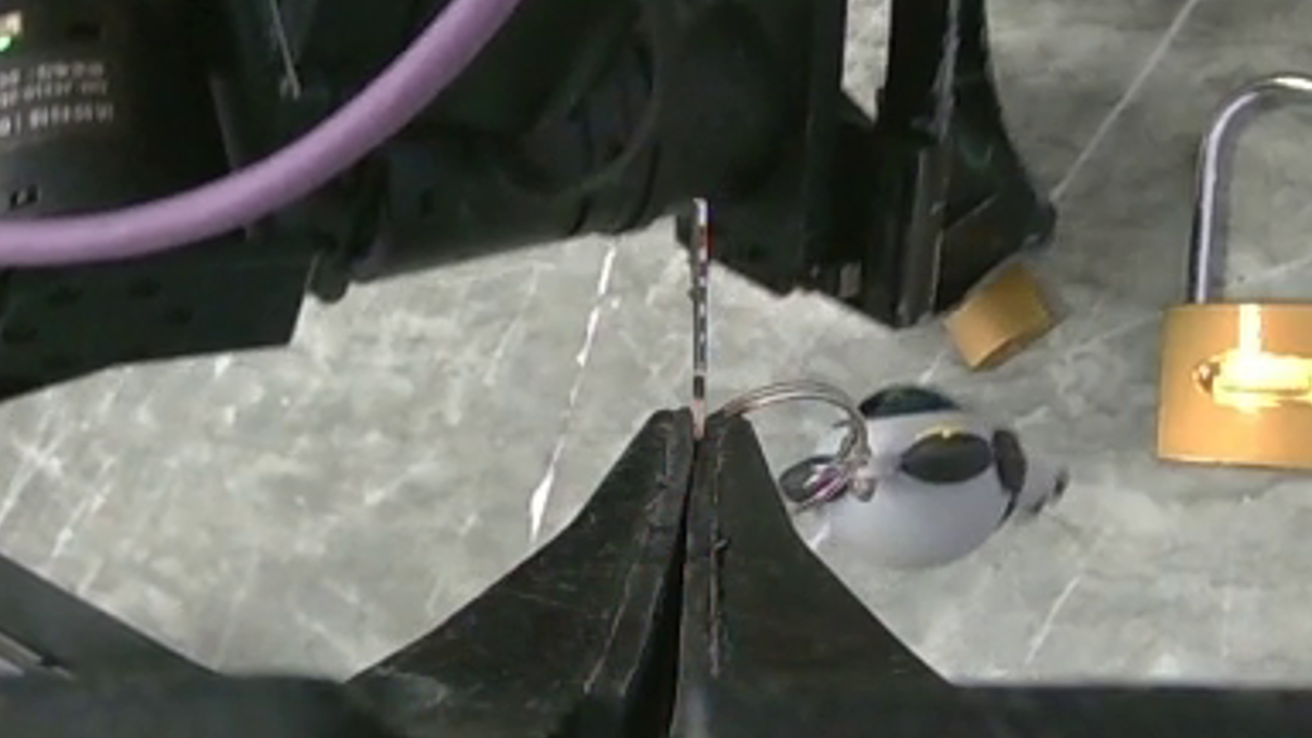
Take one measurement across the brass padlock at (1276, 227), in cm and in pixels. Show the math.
Physical size ≈ 11.5 cm
Edges: (1265, 465), (1284, 76)
Size in the image = sqrt((1284 - 1265)^2 + (465 - 76)^2) = 389 px
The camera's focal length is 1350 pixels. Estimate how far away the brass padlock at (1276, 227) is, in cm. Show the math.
Depth = focal length * physical size / size in the image = 1350 * 11.5 / 389 = 39.9 cm
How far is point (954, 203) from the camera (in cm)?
35.8
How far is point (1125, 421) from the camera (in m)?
0.399
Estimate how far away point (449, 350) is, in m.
0.537
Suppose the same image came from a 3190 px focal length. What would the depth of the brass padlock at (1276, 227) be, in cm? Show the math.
Depth = focal length * physical size / size in the image = 3190 * 11.5 / 389 = 94.3 cm
